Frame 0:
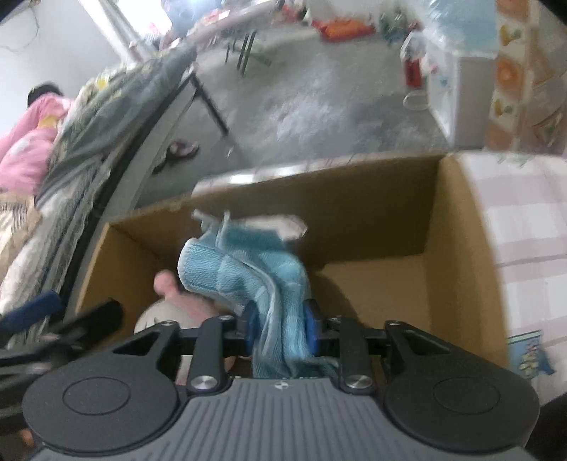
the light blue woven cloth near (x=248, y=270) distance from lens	12.8 cm
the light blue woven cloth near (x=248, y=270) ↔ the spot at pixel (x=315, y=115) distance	106.4 cm
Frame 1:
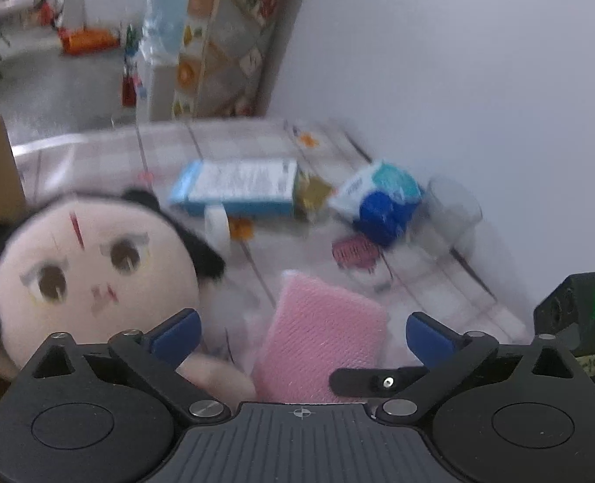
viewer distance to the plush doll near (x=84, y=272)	13.8 cm
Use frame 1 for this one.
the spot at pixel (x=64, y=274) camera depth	13.2 cm
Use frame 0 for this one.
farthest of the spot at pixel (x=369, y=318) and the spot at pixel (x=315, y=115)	The spot at pixel (x=315, y=115)
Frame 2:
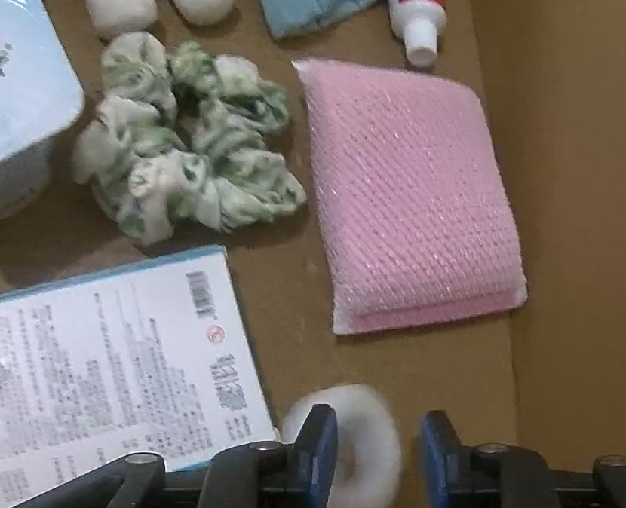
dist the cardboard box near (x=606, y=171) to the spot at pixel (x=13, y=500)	23.1 cm
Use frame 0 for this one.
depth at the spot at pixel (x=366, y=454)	3.4 cm
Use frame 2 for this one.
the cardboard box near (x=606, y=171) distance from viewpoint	19.2 cm
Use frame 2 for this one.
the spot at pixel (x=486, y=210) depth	21.6 cm
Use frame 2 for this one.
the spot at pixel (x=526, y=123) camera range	23.7 cm
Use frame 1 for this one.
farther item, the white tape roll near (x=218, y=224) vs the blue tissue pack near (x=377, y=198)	The blue tissue pack
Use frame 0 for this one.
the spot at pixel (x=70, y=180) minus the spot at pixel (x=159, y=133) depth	-35.8 cm
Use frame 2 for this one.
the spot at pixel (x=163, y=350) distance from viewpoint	16.9 cm
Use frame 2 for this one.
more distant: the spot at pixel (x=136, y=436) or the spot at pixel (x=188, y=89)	The spot at pixel (x=188, y=89)
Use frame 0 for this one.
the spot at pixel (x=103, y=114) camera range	50.0 cm
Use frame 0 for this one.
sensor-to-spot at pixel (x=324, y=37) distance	149.3 cm
